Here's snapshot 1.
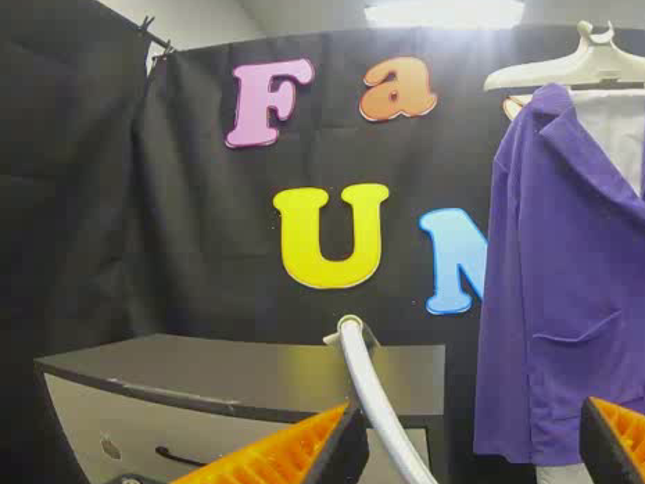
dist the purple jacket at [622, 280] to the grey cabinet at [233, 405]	463 mm
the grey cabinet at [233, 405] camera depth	407 mm
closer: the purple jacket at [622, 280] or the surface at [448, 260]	The purple jacket at [622, 280]
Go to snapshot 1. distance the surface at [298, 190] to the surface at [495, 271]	719 mm
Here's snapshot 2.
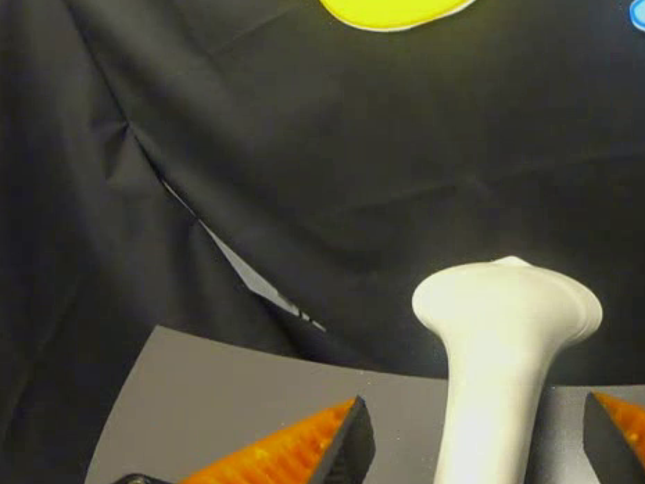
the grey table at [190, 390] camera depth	350 mm
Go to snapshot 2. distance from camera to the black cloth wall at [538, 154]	495 mm
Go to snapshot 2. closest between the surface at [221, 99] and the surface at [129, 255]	The surface at [221, 99]
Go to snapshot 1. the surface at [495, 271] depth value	532 mm
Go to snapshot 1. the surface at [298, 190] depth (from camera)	1167 mm
